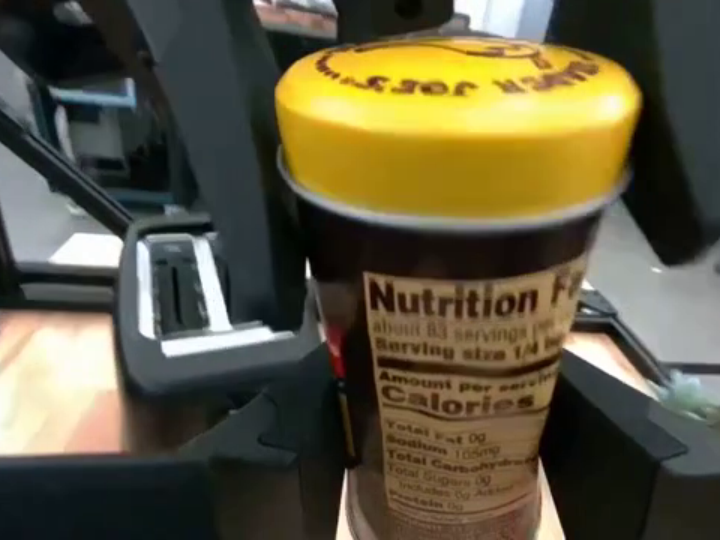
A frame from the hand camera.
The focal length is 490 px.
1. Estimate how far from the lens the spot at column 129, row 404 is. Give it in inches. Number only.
10
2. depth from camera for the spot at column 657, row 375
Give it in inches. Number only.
21
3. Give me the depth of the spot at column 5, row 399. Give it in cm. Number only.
44
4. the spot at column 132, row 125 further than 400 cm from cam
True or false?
false
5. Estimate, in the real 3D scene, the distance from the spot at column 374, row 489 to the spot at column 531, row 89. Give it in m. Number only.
0.07
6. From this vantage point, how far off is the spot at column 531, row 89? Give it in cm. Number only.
5
